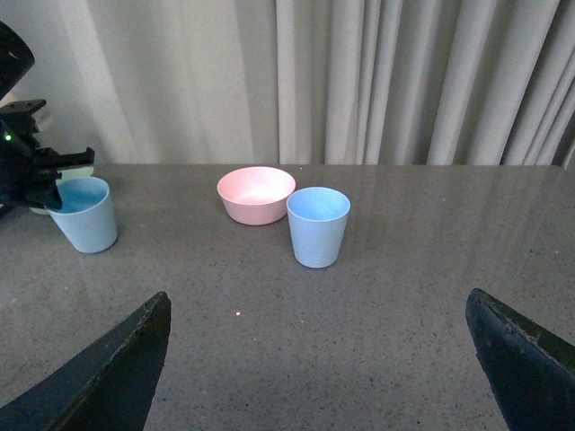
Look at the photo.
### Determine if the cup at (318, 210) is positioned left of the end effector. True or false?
false

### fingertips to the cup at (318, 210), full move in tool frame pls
right 1.2 inches, then down 6.3 inches, then forward 13.6 inches

